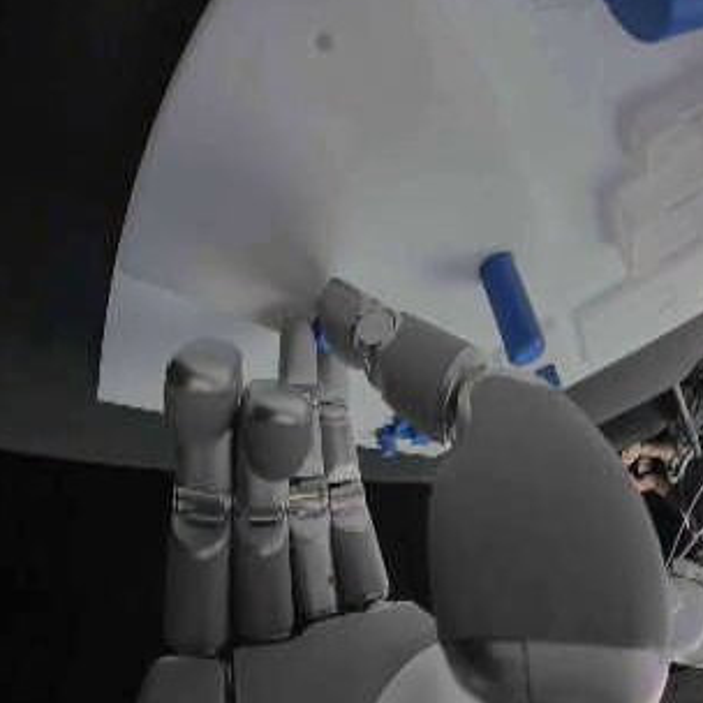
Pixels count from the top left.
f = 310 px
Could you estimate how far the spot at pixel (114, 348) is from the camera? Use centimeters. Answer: I'd estimate 13.4 cm.
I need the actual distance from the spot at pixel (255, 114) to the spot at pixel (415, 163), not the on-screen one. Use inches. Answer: It's about 2.0 in.
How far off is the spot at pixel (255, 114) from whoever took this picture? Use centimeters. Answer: 7.6 cm, roughly.
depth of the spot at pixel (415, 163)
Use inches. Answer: It's roughly 3.9 in from the lens.
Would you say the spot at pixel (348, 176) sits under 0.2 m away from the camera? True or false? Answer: true
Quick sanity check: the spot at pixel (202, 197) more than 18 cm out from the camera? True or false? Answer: false
